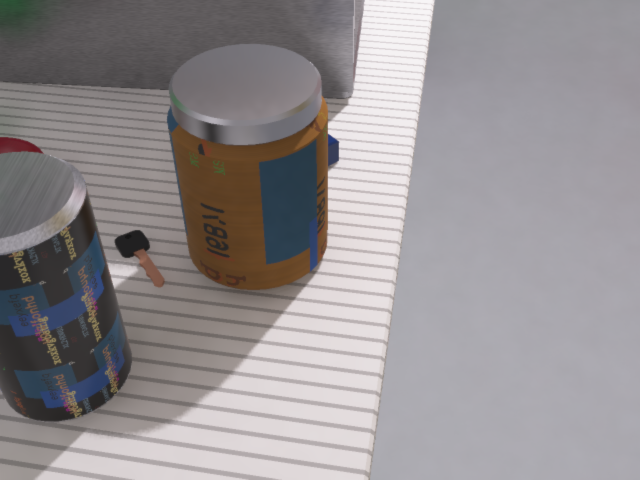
**Question:** Tell me how far into the scene the can at (55,295) sits, measured from the camera.
**Answer:** 0.320 m

**Question:** How far does the jar at (251,164) lie from the point of view of this shot?
**Answer:** 0.373 m

**Question:** The key at (138,249) is how far from the camera?
**Answer:** 0.462 m

**Question:** In this picture, how far from the camera is the laptop at (169,38)?
**Answer:** 0.557 m

**Question:** I'd like the distance from the camera to pixel (15,330).
**Answer:** 0.325 m

**Question:** How far is pixel (265,305) from me, looking through this camera?
**Answer:** 0.433 m

**Question:** What distance is pixel (625,378) from the camera at?
**Answer:** 1.298 m

